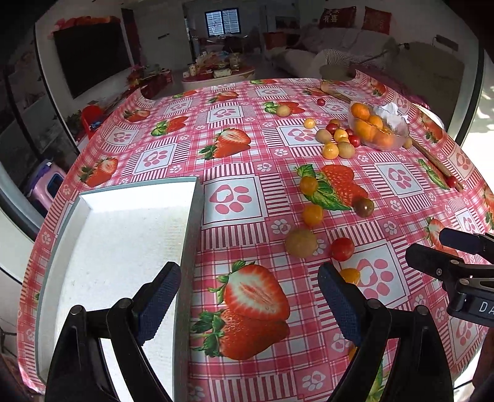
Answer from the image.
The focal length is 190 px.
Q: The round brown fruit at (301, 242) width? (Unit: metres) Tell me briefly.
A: roughly 0.027 metres
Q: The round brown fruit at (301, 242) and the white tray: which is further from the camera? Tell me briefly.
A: The white tray lies farther out.
